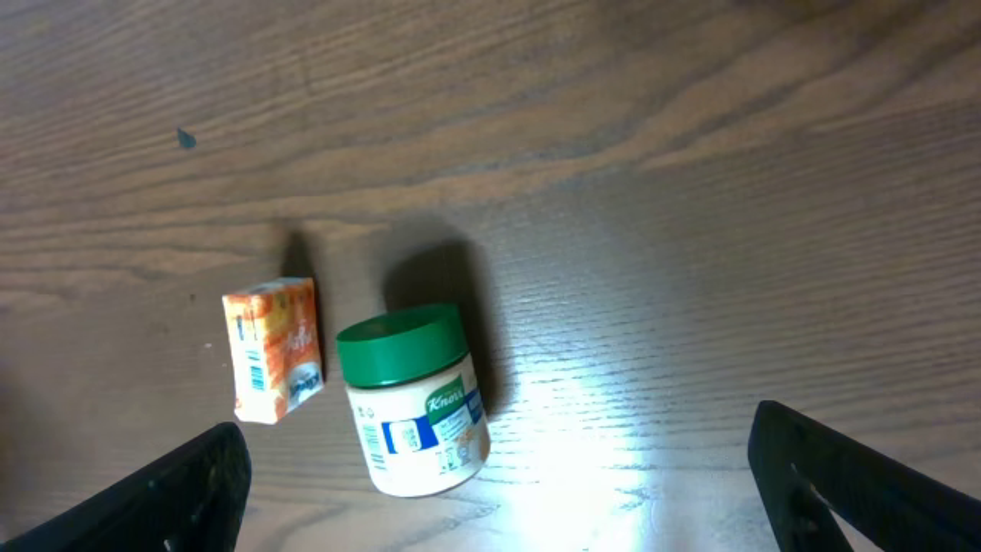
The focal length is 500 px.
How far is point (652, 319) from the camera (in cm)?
25.6
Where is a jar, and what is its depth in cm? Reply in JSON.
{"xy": [403, 351], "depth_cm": 23.1}
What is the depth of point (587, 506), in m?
0.287
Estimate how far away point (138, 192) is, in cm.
33.4
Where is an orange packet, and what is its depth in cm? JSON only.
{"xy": [270, 312], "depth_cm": 27.5}
